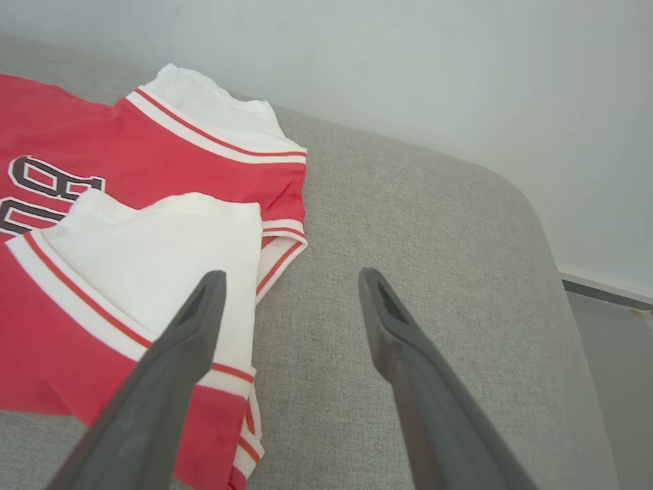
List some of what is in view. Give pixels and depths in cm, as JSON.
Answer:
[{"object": "floor", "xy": [630, 381], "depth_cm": 73.6}]

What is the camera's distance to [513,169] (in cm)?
56.2

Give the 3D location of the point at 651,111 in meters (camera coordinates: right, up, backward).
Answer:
(0.439, 0.180, -0.470)

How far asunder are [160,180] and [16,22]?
439 millimetres

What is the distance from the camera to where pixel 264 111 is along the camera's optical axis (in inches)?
13.38

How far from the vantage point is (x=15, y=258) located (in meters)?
0.175

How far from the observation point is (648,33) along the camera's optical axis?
15.81 inches

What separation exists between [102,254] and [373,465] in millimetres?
202

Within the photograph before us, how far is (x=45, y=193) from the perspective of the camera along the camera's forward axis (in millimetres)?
210

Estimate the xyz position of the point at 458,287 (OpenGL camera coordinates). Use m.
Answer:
(0.107, -0.035, -0.277)

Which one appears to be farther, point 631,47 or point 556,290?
point 631,47

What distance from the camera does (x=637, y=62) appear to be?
1.400 feet

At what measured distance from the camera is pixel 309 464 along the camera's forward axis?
0.173m

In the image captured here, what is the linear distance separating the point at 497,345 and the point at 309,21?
1.354 ft

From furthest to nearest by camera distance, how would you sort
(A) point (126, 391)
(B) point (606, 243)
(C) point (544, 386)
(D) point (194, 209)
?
(B) point (606, 243), (C) point (544, 386), (D) point (194, 209), (A) point (126, 391)

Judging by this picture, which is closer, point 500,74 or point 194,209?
point 194,209

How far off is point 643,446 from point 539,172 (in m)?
0.610

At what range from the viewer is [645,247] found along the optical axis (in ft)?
2.201
